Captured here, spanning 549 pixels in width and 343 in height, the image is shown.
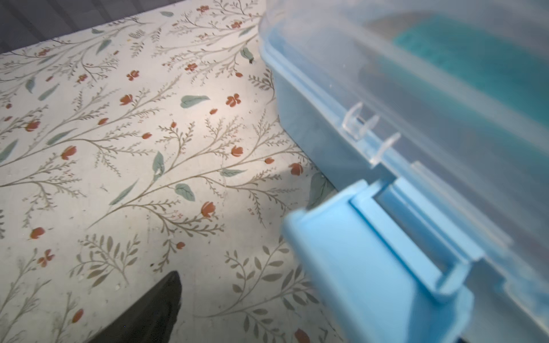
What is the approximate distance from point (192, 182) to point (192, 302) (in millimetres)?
83

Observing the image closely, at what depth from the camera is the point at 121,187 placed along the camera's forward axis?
0.556 feet

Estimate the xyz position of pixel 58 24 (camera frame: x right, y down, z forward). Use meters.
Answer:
(-0.363, -0.231, 0.322)

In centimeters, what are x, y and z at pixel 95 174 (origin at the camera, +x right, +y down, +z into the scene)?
(-16.7, 0.2, 17.9)

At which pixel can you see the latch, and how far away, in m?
[371, 267], 0.072 m

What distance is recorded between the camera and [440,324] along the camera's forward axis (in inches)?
2.43

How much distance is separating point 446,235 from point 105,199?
227 millimetres

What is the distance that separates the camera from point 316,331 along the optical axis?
0.114m

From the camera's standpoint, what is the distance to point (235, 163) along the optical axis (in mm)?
169

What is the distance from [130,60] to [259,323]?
0.317 m

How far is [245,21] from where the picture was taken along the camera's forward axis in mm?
265

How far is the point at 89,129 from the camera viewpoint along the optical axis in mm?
204

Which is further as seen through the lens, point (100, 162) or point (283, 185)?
point (100, 162)

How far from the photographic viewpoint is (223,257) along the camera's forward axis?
0.137m

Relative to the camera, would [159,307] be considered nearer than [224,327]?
Yes

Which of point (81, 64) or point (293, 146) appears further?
point (81, 64)

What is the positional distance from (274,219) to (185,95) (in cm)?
16.3

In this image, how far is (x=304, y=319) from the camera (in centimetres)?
11.7
